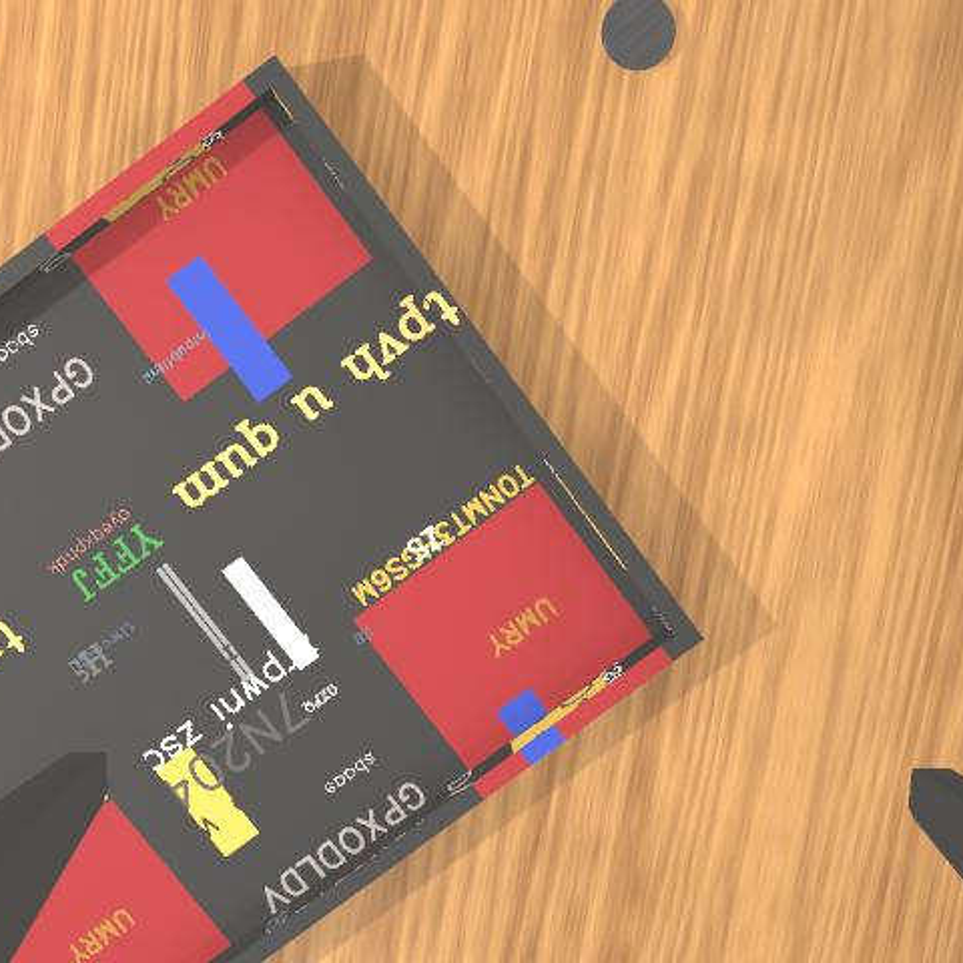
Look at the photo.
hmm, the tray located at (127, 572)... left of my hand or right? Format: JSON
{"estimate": "left"}
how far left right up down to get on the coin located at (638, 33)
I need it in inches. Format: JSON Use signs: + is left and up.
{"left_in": -1.7, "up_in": 5.1}
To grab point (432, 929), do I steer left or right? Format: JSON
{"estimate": "left"}
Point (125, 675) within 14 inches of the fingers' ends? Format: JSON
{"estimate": true}
